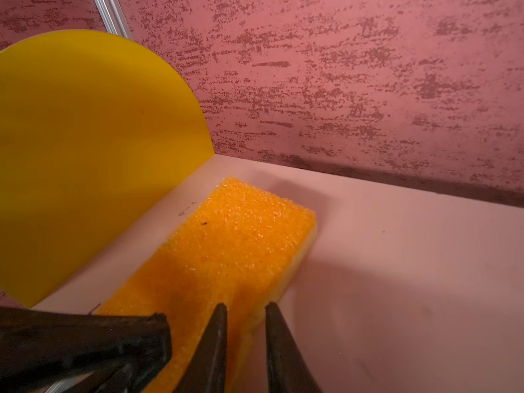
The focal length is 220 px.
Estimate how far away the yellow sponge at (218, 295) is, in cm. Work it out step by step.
Real span ≈ 6.6 cm
Edges: (149, 258), (261, 319)
Span in pixels = sqrt((261 - 149)^2 + (319 - 258)^2) = 128 px
Depth = focal length * real span / span in pixels = 220 * 6.6 / 128 = 11.3 cm
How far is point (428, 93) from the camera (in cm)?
24.6
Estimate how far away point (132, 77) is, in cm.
17.2
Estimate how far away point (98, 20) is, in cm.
46.1
